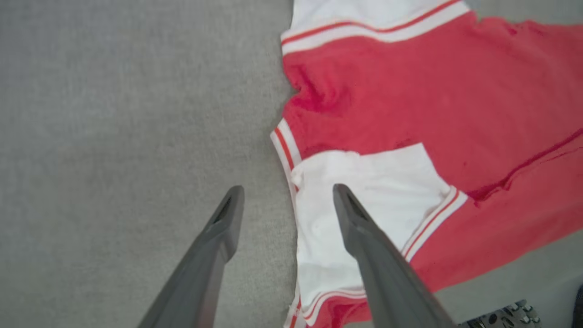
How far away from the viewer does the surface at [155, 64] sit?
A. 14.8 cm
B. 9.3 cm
A
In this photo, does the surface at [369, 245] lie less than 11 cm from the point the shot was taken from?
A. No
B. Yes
B
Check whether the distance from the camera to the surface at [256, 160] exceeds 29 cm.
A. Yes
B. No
B
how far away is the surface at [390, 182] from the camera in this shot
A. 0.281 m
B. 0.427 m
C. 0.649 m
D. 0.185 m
D
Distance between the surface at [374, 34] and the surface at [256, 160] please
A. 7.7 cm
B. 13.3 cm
B
